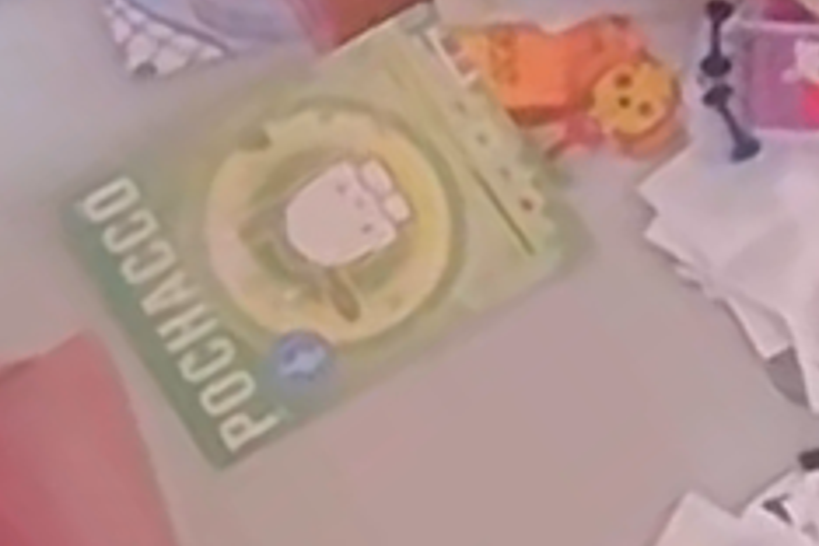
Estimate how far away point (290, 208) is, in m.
0.38
